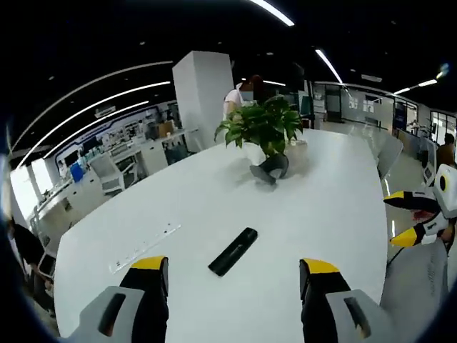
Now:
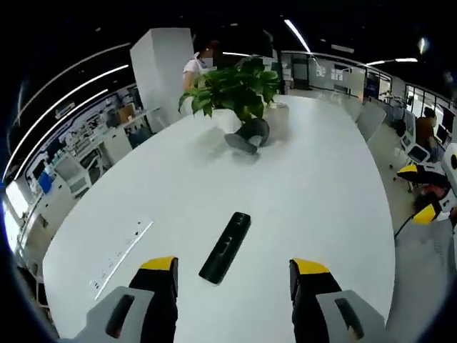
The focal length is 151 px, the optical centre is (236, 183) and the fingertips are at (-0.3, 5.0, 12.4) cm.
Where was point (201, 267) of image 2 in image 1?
[212, 261]
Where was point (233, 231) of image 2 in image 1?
[242, 241]
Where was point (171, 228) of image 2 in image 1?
[194, 232]
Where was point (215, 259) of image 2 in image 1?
[224, 257]
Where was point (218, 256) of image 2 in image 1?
[227, 256]
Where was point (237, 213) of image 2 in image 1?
[248, 228]
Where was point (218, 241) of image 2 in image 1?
[228, 246]
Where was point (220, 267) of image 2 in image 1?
[227, 263]
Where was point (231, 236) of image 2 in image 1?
[240, 244]
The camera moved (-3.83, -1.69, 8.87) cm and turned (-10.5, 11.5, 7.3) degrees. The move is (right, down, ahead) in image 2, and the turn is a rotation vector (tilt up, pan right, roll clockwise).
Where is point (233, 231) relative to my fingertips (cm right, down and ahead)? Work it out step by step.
Same point in image 1: (242, 241)
Lens distortion: too large to triangulate
Depth ~ 27.8 cm
Right of the camera ~ -0.4 cm
Down from the camera ~ 9.2 cm
Offset = (right, down, depth) - fingertips = (-0.4, 9.2, 27.8) - (-0.3, 5.0, 12.4) = (-0.1, 4.2, 15.4) cm
If I closed now, would that point be between the fingertips? no
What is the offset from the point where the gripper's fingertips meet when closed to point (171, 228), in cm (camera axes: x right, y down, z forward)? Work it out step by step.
Same point in image 1: (194, 232)
Lens distortion: small
Corrected for the turn = (194, 232) rotated by (10.5, -11.5, -7.3) degrees = (167, 212)
Parallax in y = 212 - 228 = -16 px
Pixels from centre = 212 - 183 = 29 px
Depth = (focal length * move down - pixels from centre * move ahead) / parallax = (151 * (-1.69) - 29 * 8.87) / (-16) = (-255.19 - 257.23) / (-16) = -512.42 / (-16) = 32.0 cm
Right of the camera ~ -15.1 cm
Down from the camera ~ 10.5 cm
Offset = (right, down, depth) - fingertips = (-15.1, 10.5, 32.0) - (-0.3, 5.0, 12.4) = (-14.8, 5.5, 19.6) cm
If I closed now, would that point be between the fingertips? no
